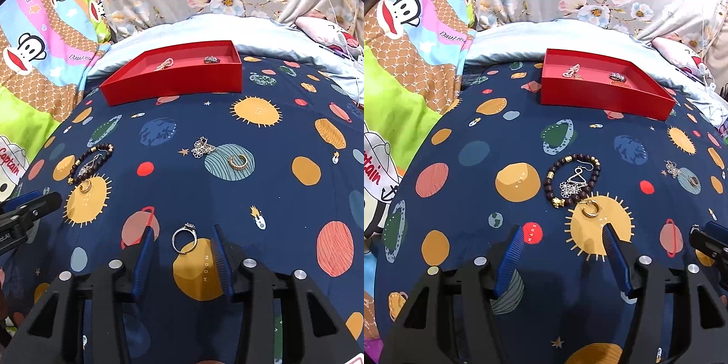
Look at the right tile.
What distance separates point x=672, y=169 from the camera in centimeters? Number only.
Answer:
19.5
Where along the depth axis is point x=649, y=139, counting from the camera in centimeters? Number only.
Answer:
22.6
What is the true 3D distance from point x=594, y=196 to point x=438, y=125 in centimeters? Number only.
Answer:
25.7
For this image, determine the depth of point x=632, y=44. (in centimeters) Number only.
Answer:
73.0
